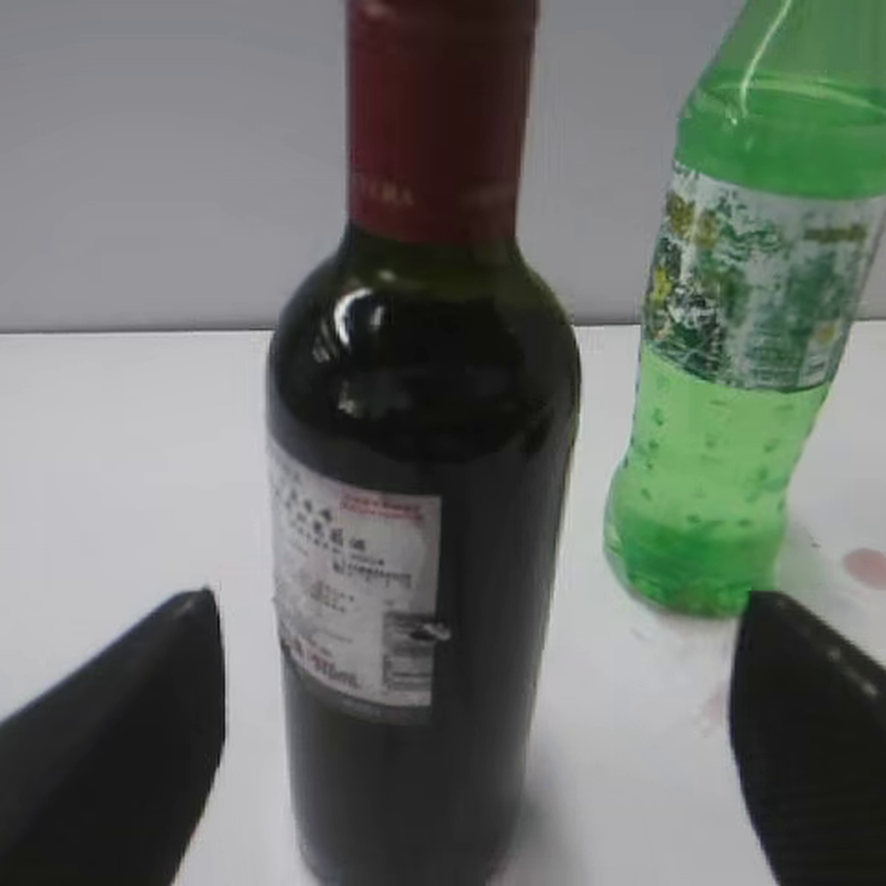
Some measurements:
From the fingertips, how would one move along the gripper's axes to arrive at the wine bottle? Give it in cm.
left 0.9 cm, up 1.4 cm, forward 3.2 cm
